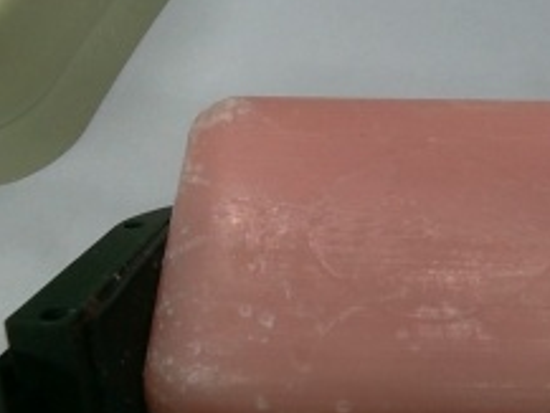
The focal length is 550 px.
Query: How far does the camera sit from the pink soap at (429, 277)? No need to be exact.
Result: 62 mm
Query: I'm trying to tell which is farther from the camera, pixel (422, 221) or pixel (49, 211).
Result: Pixel (49, 211)
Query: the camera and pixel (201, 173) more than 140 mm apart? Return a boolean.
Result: False
